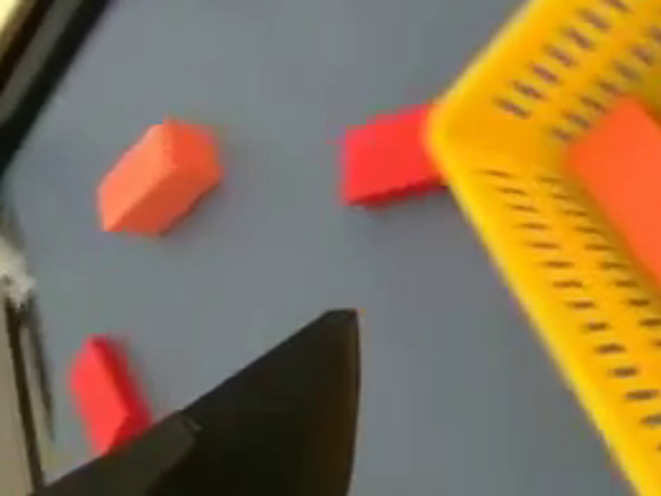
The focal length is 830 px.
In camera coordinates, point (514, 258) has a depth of 20.7 centimetres.
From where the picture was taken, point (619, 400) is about 18.6 centimetres away.
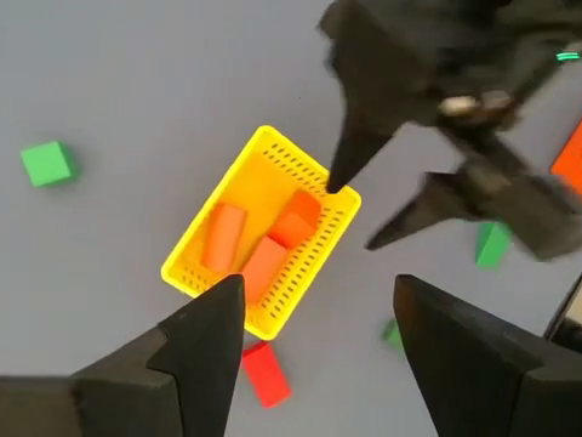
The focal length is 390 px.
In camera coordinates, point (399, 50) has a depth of 14.6 centimetres.
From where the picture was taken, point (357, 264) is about 42.4 centimetres away.
